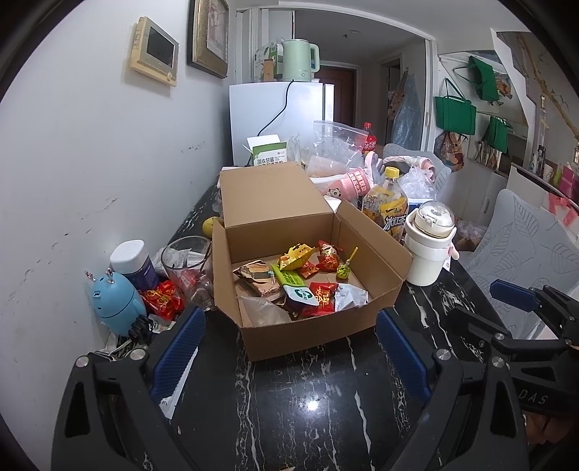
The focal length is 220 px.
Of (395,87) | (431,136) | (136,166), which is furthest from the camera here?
(395,87)

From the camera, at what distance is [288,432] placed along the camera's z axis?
0.639ft

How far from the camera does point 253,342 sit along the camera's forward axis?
0.25 meters

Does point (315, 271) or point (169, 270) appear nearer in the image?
point (169, 270)

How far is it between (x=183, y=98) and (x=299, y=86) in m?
0.56

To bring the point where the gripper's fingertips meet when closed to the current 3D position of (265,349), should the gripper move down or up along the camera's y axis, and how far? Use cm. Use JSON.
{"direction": "down", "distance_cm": 10.1}

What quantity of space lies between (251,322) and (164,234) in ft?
1.34

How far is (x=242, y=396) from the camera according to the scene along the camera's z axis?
0.23 metres

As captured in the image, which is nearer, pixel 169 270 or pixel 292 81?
pixel 169 270

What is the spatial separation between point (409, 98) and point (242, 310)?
242.9 cm

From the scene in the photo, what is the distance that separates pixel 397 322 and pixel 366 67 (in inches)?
156.12

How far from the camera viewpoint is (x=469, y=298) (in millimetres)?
352

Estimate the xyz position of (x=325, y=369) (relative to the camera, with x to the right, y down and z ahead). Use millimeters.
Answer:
(52, 171, 270)

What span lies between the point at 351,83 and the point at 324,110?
3.05 metres

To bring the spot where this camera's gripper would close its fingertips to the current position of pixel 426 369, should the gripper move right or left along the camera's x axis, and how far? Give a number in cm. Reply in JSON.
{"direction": "right", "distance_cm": 5.3}

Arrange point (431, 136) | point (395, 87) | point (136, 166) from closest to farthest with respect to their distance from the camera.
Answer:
1. point (136, 166)
2. point (431, 136)
3. point (395, 87)

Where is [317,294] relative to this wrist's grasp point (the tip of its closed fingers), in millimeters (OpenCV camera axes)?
(49, 46, 229)

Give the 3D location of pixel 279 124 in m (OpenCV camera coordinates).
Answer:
(-0.042, -0.582, 0.961)

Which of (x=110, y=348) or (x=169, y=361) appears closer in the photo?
(x=169, y=361)

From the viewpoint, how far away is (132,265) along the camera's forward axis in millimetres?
314

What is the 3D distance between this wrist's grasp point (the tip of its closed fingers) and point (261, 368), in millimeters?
199

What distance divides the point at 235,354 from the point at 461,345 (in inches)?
14.81

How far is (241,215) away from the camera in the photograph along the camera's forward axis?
0.44 metres

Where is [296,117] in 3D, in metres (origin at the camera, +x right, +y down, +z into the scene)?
(0.038, -0.614, 0.946)

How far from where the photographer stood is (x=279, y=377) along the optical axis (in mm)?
261

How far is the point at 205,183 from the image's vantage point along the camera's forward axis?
86.4 cm

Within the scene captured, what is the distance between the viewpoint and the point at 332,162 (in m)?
0.68
